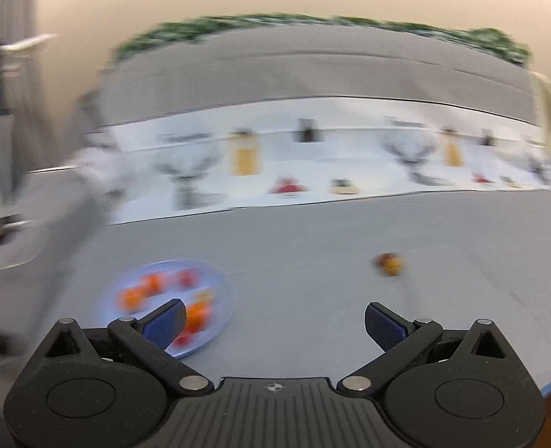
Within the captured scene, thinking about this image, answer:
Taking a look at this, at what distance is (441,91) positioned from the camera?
643mm

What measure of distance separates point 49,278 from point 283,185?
0.552m

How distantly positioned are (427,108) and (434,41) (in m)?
0.242

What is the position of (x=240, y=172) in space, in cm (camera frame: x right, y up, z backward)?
(-8.7, 13.2, -69.0)

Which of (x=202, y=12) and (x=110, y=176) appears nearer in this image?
(x=110, y=176)

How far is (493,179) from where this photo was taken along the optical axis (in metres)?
0.678

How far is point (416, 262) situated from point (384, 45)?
23.78 inches

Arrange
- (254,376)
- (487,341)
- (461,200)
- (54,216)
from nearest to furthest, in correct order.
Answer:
(487,341), (254,376), (54,216), (461,200)

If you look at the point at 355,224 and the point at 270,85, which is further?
the point at 270,85

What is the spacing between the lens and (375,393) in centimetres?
5.2

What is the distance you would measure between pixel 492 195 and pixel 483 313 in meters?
0.480

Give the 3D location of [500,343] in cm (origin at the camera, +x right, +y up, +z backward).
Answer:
(7.2, -3.7, -6.0)

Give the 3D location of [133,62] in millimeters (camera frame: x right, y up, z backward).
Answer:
(-412, 476, -629)

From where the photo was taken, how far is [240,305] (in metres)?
0.376

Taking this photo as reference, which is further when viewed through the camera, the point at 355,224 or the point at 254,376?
the point at 355,224

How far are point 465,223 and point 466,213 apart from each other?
0.048m

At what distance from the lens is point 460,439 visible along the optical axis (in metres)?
0.031

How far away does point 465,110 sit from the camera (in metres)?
0.655

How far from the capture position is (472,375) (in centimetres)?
4.9

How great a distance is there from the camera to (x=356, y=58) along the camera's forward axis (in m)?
0.629

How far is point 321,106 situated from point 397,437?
2.383 ft

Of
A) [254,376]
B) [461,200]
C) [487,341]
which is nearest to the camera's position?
[487,341]

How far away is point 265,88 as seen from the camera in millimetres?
655
